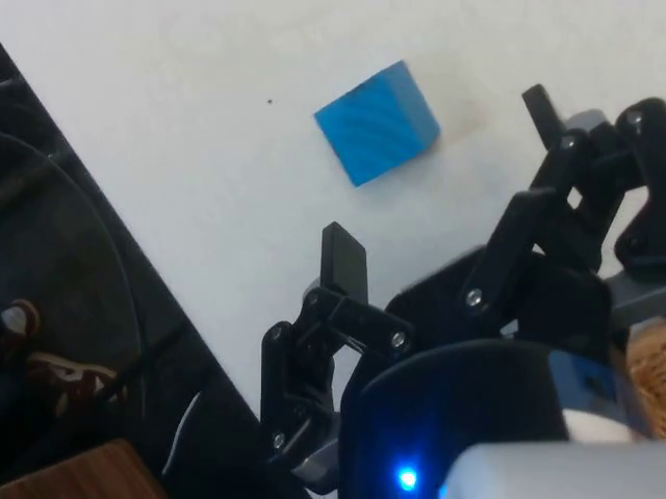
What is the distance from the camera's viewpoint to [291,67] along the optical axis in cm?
40.9

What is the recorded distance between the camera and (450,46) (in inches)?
14.69

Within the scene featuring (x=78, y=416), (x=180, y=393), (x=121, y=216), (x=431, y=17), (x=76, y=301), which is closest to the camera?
(x=431, y=17)

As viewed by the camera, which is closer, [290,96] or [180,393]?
[290,96]

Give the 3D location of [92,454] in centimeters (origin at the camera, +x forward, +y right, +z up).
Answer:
(68.1, -25.9, -20.7)

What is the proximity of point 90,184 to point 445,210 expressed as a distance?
1.270 m

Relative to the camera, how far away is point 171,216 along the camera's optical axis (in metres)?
0.485

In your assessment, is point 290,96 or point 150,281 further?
point 150,281

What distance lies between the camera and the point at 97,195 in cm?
150.2

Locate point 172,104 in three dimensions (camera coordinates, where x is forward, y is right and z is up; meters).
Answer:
(0.448, -0.115, 0.110)

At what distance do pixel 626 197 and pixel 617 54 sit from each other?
0.081m

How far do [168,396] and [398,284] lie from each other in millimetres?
1070

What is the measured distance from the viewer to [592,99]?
0.359 m

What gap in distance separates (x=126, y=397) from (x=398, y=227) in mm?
1222

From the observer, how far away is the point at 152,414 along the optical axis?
1.295 m

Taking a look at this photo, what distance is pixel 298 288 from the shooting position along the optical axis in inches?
18.59

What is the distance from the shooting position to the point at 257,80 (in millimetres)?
420

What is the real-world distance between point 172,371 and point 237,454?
231 mm

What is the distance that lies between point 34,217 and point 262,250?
1.344 metres

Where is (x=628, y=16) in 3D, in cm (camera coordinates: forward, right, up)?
(33.9, 15.5, 13.0)

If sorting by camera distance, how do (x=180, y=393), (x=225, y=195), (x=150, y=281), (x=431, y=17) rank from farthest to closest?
(x=150, y=281) → (x=180, y=393) → (x=225, y=195) → (x=431, y=17)

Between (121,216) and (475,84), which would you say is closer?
(475,84)

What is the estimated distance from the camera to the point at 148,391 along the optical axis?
4.227ft
